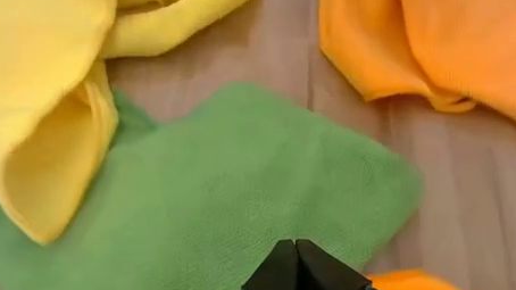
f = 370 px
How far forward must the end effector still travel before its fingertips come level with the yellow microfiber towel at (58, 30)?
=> 16 cm ahead.
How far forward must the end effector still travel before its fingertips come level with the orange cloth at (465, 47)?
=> 18 cm ahead.
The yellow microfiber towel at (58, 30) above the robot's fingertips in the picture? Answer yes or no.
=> Yes.
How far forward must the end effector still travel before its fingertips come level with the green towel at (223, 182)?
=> 8 cm ahead.
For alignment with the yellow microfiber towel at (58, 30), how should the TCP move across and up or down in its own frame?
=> Go 14 cm to the left and 8 cm up.
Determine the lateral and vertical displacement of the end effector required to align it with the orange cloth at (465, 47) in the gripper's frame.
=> To center the orange cloth at (465, 47) on the tool axis, the gripper moves 13 cm to the right and 7 cm up.
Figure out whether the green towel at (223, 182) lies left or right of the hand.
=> That's left.
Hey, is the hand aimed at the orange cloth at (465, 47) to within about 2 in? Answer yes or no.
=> no
